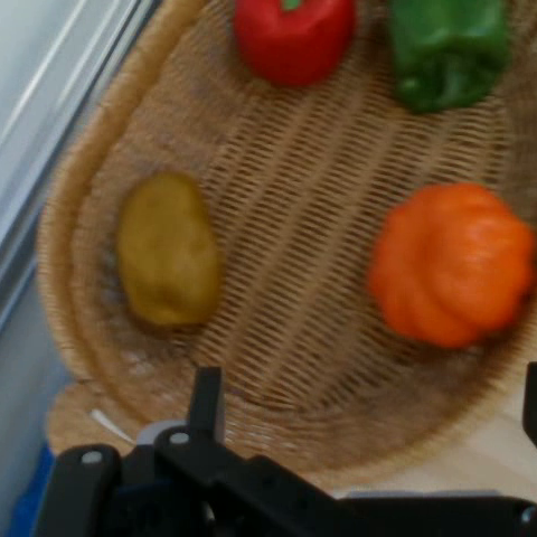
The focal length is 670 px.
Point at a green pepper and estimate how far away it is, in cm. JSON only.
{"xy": [451, 44], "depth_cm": 37.3}
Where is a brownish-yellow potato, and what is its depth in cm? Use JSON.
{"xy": [168, 254], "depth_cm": 36.3}
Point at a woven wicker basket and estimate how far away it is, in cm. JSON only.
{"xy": [302, 170], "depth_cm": 42.8}
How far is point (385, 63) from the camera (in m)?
0.45
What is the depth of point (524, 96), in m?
0.41
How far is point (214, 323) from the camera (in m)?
0.40
